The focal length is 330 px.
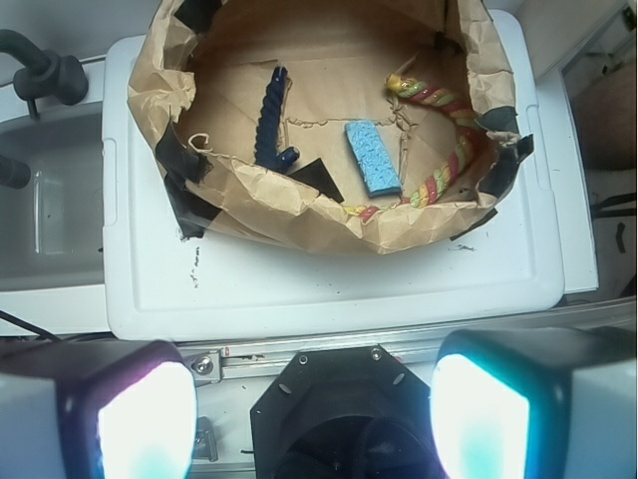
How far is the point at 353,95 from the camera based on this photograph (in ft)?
0.963

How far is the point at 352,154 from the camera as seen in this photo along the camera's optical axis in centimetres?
28.8

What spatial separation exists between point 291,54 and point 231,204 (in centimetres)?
18.3

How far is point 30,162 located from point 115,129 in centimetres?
12.2

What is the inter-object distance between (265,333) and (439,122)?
0.788 feet

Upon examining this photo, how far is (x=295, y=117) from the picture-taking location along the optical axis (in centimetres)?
29.3

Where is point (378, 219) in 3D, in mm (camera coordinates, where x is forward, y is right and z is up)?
(187, 43, 14)

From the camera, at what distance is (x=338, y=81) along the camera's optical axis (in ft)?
0.966

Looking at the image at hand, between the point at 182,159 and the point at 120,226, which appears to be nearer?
the point at 182,159

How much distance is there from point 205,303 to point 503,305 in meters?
0.261

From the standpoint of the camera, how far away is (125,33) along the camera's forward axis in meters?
0.306

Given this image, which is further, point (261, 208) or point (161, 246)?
point (161, 246)

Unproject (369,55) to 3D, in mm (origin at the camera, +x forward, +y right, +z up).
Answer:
(293, 60, 172)

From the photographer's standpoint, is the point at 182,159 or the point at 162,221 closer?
the point at 182,159

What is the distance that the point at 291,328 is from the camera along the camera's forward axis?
0.930ft

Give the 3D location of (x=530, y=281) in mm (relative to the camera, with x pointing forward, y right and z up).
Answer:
(280, 201, -33)

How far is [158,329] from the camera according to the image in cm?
28.7

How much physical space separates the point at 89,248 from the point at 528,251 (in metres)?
0.421

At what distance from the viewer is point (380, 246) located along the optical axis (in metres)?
0.189

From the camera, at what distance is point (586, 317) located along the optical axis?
28.0 cm

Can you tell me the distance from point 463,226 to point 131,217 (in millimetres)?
273
